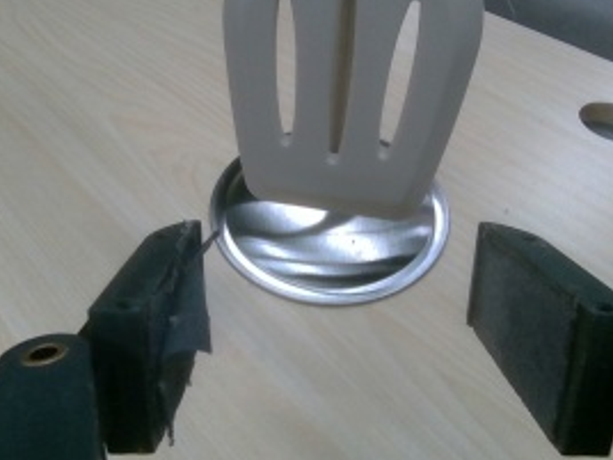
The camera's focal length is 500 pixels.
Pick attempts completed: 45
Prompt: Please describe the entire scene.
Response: A light-coloured slotted spatula extends down from the top of the view over a shiny, round metal dish. The dish rests on a pale surface with a wood-grain appearance. Dark gripper fingers are visible on the left and right sides.

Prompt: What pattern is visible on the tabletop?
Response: The tabletop has a pale wood-grain pattern.

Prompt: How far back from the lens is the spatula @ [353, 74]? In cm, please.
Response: 15.3

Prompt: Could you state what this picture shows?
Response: The picture shows a slotted spatula above a round metal dish on a table, seen between the dark fingers of a gripper.

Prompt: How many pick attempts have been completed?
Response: A total of 45 pick attempts have been completed.

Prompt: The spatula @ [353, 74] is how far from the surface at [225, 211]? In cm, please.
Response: 16.9

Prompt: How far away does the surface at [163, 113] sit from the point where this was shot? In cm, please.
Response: 37.4

